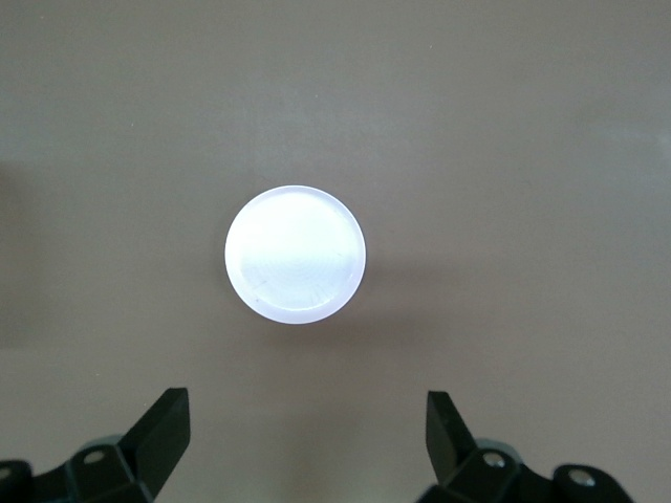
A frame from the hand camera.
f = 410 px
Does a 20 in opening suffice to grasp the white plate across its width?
yes
